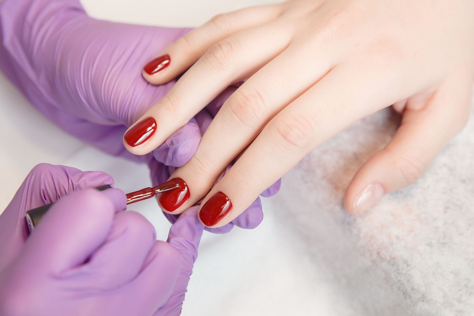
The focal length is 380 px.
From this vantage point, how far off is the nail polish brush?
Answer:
Roughly 17.3 cm.
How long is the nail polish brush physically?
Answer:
My estimate is 7.2 cm.
